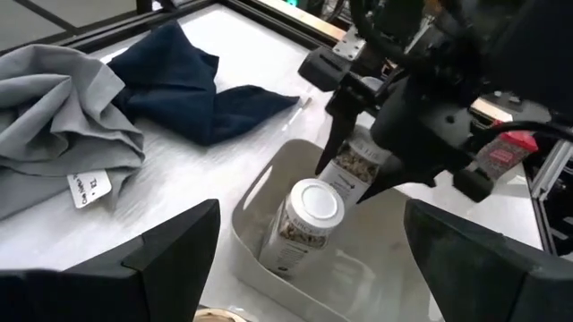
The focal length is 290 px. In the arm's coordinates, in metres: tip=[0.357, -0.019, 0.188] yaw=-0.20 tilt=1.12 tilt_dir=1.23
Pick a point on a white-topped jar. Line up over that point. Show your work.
White-topped jar: pixel (309, 216)
Where the gripper would land: below the picture
Error right in the picture ≈ 0.028 m
Error up in the picture ≈ 0.056 m
Picture right, in the arm's axes = (cos(yaw), sin(yaw)) = (cos(-0.20), sin(-0.20)) = (0.980, -0.199)
Picture up, in the arm's axes = (-sin(yaw), cos(yaw)) = (0.199, 0.980)
Move = error right × picture right + error up × picture up = 0.028 × (0.980, -0.199) + 0.056 × (0.199, 0.980) = (0.039, 0.049) m
Target = tip + move = (0.357, -0.019) + (0.039, 0.049) = (0.396, 0.030) m
Distance to move = √(0.039² + 0.049²) = 0.063 m
Lined up already (within 0.02 m)? 0.063 ≥ 0.02, so no
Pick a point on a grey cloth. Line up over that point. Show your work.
Grey cloth: pixel (68, 134)
Where the gripper would land: below the picture
Error right in the picture ≈ -0.197 m
Error up in the picture ≈ 0.161 m
Picture right, in the arm's axes = (cos(yaw), sin(yaw)) = (cos(-0.20), sin(-0.20)) = (0.980, -0.199)
Picture up, in the arm's axes = (-sin(yaw), cos(yaw)) = (0.199, 0.980)
Move = error right × picture right + error up × picture up = -0.197 × (0.980, -0.199) + 0.161 × (0.199, 0.980) = (-0.161, 0.197) m
Target = tip + move = (0.357, -0.019) + (-0.161, 0.197) = (0.196, 0.178) m
Distance to move = √((-0.161)² + 0.197²) = 0.254 m
Lined up already (within 0.02 m)? 0.254 ≥ 0.02, so no
